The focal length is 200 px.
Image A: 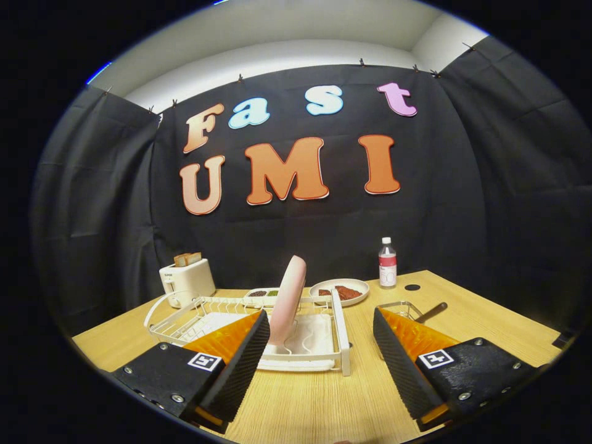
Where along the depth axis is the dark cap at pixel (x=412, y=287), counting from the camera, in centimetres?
56.7 cm
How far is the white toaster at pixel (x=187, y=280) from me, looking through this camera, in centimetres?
55.7 cm
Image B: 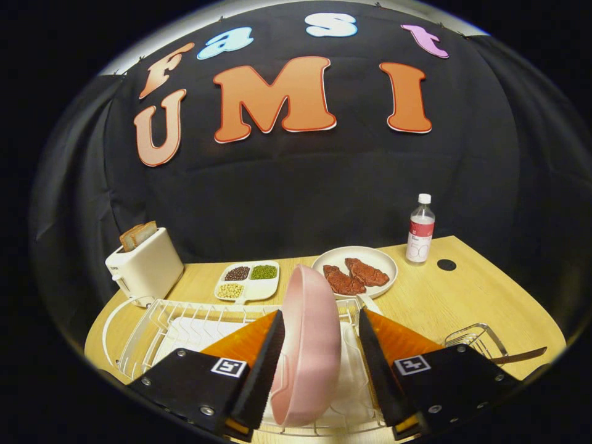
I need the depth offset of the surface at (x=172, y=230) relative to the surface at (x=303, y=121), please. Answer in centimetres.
18.6 cm
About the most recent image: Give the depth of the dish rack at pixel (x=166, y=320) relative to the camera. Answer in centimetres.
30.9 cm
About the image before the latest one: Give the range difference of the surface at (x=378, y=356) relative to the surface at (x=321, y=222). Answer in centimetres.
-54.7 cm
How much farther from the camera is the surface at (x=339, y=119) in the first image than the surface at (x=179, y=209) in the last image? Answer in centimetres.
14.8 cm
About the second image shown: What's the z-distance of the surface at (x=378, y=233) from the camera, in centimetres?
59.8 cm
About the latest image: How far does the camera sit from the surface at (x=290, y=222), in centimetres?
61.4 cm
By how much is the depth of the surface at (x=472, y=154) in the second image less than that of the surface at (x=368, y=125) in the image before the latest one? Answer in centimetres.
31.5 cm
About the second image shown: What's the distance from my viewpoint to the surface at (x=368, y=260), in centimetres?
47.9 cm
